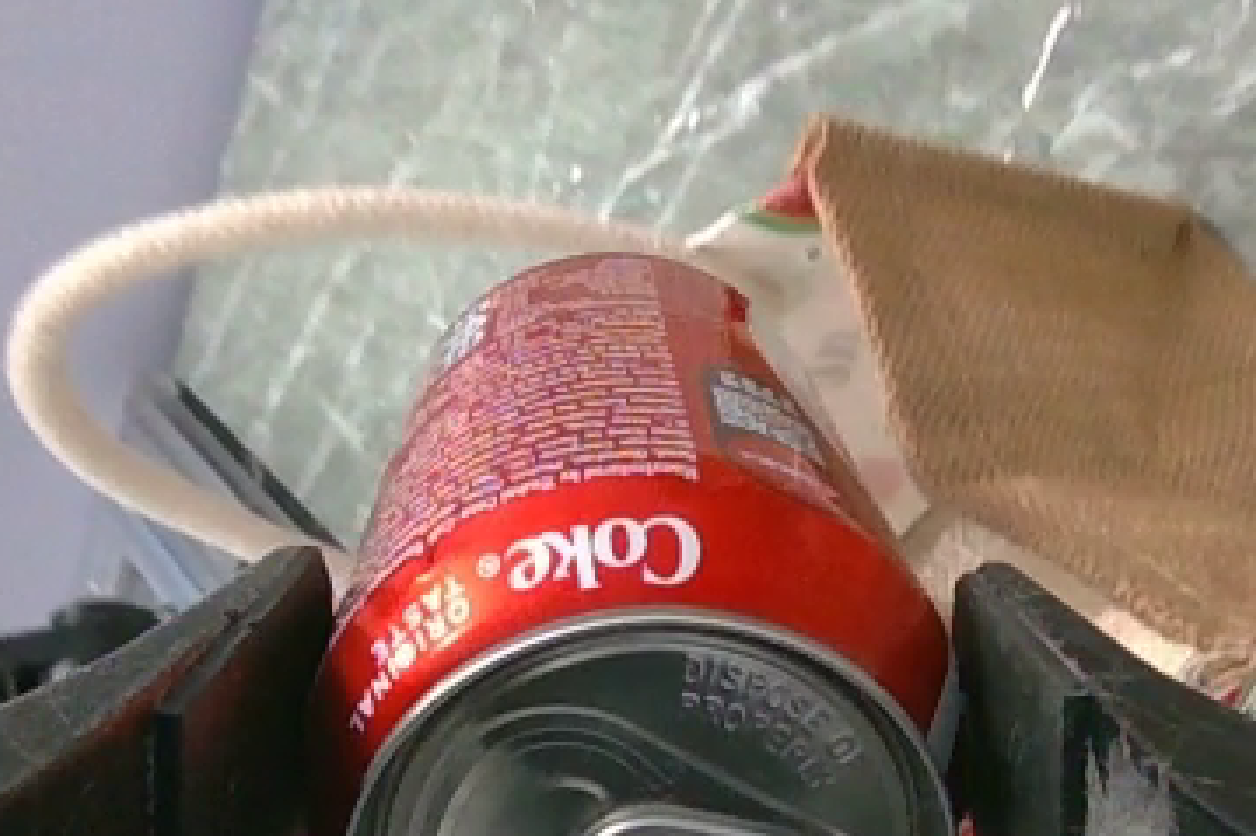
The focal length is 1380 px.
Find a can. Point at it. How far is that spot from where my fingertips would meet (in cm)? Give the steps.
Where the fingertips would meet: pixel (679, 565), depth ≈ 14.9 cm
Can: pixel (631, 830), depth ≈ 11.5 cm
Forward = object depth − fingertip depth = 11.5 − 14.9 = -3.4 cm
Right of the fingertips ≈ -0.3 cm
Down from the fingertips ≈ 1.8 cm
Total distance = √(forward² + right² + down²) = √((-3.4)² + (-0.3)² + 1.8²) = 3.9 cm
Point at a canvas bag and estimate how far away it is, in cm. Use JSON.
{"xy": [1068, 393], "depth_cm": 27.8}
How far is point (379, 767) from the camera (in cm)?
11.1
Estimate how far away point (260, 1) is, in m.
0.784
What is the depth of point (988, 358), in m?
0.263
